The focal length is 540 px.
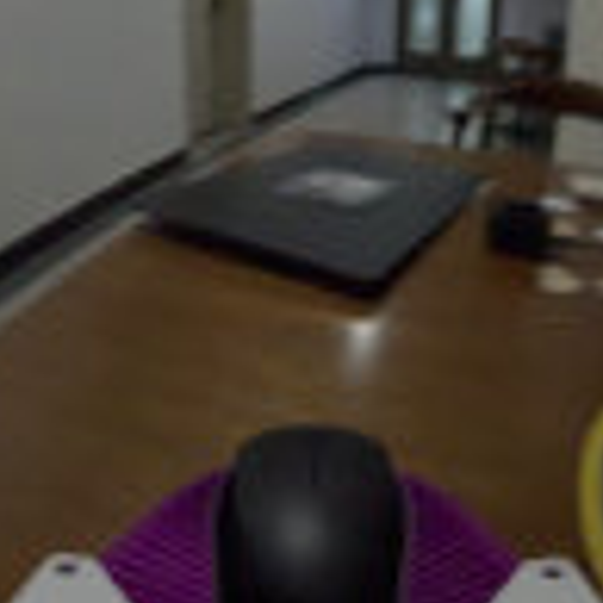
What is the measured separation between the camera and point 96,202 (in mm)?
2289

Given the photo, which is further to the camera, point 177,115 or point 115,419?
point 177,115

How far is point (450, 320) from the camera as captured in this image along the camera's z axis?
1.028 feet

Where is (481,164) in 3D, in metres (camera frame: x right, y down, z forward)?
(0.212, -0.160, 0.603)

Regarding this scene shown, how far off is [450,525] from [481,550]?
0.01 meters

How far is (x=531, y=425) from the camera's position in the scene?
0.23 meters

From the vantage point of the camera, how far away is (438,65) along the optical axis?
235.48 inches

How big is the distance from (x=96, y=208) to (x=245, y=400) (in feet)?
7.48

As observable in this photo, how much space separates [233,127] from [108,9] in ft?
5.60

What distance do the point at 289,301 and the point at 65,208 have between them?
6.752 feet

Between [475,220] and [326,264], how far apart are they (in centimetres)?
17.5

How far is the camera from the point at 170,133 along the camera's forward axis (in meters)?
2.78

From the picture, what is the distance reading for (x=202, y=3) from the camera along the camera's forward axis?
309.8 cm

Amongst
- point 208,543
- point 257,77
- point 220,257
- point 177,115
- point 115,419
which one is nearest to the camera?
point 208,543

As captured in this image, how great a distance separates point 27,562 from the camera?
6.54 inches

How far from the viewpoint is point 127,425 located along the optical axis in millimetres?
234

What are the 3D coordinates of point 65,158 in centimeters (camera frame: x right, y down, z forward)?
(-97.5, -58.2, 204.0)

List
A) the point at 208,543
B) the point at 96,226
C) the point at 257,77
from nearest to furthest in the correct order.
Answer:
the point at 208,543, the point at 96,226, the point at 257,77

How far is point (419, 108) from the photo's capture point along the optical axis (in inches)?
176.67

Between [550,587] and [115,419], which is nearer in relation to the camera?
[550,587]

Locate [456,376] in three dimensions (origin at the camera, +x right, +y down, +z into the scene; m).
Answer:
(0.079, 0.038, 0.268)

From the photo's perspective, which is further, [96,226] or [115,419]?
[96,226]

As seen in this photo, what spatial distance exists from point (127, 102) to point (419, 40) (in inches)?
187.63
